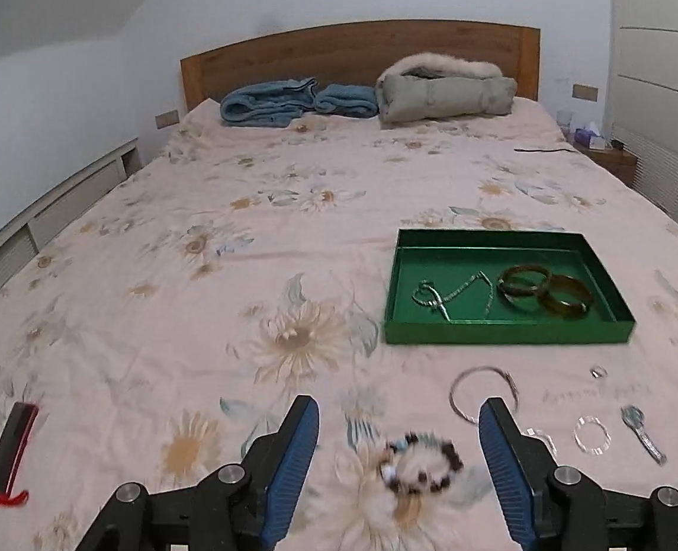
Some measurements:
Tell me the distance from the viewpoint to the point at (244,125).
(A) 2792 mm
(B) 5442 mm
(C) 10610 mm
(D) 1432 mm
(D) 1432 mm
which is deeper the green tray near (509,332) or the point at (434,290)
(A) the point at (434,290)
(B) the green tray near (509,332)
(A) the point at (434,290)
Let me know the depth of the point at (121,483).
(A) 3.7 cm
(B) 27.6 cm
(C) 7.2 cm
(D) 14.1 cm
(B) 27.6 cm
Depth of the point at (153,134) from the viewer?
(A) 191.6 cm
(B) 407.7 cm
(A) 191.6 cm
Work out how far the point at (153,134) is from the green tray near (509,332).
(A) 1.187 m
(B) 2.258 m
(B) 2.258 m
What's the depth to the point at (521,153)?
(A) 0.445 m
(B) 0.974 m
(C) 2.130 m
(B) 0.974 m
